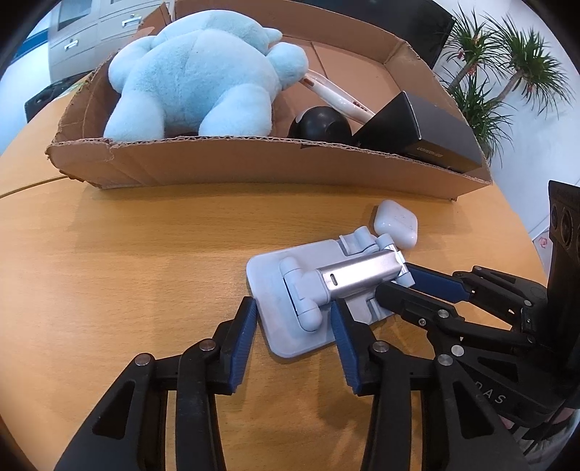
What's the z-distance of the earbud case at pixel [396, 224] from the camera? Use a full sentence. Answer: The distance from the camera to the earbud case at pixel [396, 224] is 170 millimetres.
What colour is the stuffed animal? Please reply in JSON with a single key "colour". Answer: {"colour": "light blue"}
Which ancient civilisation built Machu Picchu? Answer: The Inca built Machu Picchu in the 15th century.
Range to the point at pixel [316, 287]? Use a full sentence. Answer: Measured from the camera, the point at pixel [316, 287] is 123 millimetres away.
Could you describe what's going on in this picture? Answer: A black robotic hand is reaching toward a pale, flat object with a hinged metal-look arm, which lies on a wooden table. Behind it is an open container holding a plush toy and a few dark items. A leafy green plant and some pale drawers can be seen in the background.
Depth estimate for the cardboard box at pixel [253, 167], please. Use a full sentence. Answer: The camera sees the cardboard box at pixel [253, 167] at a depth of 143 millimetres.
